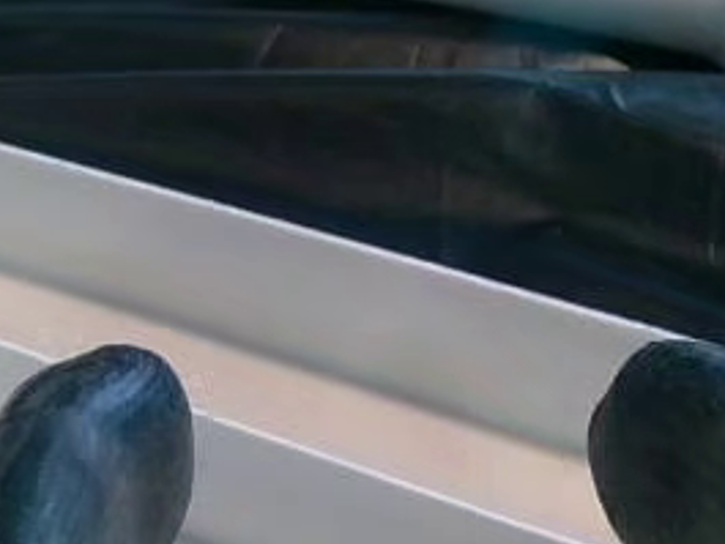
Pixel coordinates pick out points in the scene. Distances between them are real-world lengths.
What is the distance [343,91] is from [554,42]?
0.249 ft

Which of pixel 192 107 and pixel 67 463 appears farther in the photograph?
pixel 192 107

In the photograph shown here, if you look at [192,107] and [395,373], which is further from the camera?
[192,107]

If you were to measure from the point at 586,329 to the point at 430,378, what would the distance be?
0.114 ft

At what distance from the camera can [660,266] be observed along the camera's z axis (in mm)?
273

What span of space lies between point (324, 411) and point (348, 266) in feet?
0.100

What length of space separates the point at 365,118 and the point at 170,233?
91mm

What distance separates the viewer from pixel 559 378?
0.212 metres

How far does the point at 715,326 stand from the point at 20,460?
213 millimetres

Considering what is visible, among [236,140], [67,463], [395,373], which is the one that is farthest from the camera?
[236,140]

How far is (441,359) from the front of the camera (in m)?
0.221

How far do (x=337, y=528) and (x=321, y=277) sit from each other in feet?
0.184

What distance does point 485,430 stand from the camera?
0.222m

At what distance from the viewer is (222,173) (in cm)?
30.4

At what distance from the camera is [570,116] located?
0.957 feet

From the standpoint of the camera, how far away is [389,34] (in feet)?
1.144

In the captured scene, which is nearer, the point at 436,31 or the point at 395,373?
the point at 395,373

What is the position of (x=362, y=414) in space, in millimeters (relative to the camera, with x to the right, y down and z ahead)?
(0, 29, 225)

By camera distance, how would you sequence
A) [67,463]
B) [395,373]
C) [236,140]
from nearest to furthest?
1. [67,463]
2. [395,373]
3. [236,140]

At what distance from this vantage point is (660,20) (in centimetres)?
32.8

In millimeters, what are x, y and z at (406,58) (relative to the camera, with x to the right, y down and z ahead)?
(13, -65, 338)

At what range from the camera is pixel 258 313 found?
0.766 feet

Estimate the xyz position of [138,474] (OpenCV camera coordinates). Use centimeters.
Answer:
(-1.7, 1.6, 8.5)
